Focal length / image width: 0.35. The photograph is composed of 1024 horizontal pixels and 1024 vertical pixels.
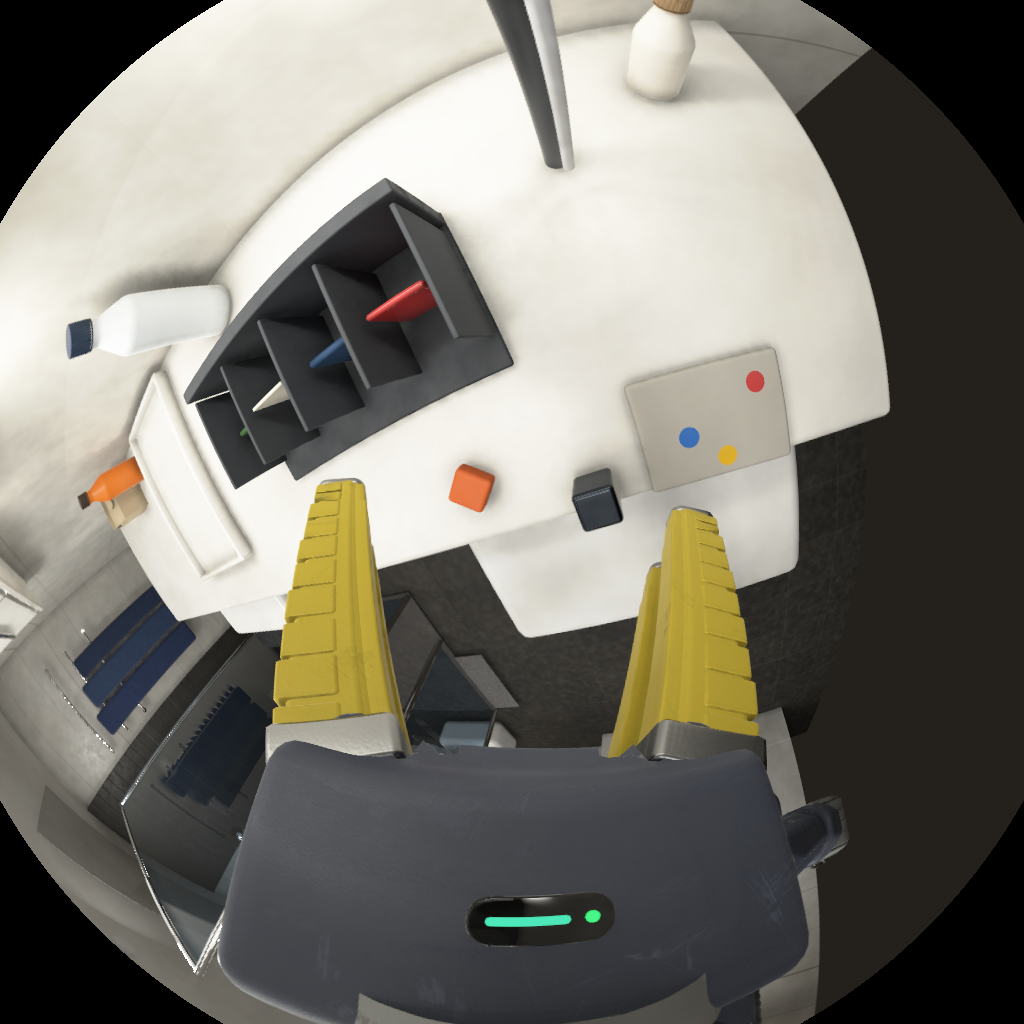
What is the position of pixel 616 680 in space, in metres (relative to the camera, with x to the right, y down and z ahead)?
(0.650, 1.048, 1.969)

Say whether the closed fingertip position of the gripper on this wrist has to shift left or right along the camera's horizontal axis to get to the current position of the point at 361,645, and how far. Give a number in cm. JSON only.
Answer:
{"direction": "left", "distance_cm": 3.4}

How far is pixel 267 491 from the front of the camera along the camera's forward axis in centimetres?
56.6

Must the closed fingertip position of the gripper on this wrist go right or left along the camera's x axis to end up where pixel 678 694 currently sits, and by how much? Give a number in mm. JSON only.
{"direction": "right", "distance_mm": 33}

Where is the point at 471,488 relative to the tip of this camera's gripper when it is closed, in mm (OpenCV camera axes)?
(-53, -39, 298)

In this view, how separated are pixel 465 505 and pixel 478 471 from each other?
0.048 m

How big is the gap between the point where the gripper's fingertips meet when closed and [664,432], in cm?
30.8

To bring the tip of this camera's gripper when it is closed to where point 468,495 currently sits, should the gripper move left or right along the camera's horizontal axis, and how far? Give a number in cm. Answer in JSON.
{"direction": "left", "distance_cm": 5.8}

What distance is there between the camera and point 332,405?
14.91 inches

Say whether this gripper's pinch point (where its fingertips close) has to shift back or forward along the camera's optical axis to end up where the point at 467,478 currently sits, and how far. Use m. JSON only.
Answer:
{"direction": "forward", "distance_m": 0.292}

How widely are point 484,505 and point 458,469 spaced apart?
0.189 ft

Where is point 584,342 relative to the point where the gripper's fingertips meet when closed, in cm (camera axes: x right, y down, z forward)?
(7.9, -20.0, 21.5)

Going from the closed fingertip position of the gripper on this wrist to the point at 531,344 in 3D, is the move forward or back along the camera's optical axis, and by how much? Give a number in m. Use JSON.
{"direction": "forward", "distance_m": 0.227}

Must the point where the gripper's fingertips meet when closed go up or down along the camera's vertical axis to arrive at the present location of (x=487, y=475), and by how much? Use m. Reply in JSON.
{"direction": "up", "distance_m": 0.056}

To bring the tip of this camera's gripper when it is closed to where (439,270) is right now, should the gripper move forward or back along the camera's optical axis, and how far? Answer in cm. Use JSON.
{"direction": "forward", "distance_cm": 12.1}

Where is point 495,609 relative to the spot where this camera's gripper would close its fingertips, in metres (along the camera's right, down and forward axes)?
(-0.091, 0.515, 1.709)

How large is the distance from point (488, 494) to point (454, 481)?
0.152 ft

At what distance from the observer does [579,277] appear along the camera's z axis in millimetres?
327

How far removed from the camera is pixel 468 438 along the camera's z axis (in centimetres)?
44.4

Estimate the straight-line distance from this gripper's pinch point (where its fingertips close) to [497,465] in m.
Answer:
0.315
